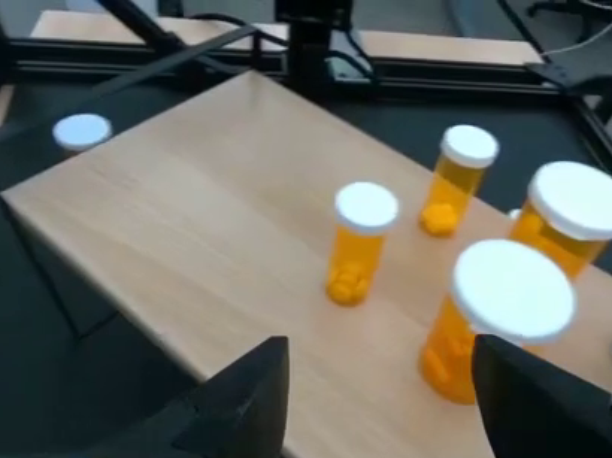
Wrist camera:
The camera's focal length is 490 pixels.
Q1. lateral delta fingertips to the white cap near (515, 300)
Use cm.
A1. Right by 5.4 centimetres

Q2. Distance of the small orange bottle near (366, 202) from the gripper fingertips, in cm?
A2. Around 10.5 centimetres

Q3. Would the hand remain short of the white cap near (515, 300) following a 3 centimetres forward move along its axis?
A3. Yep

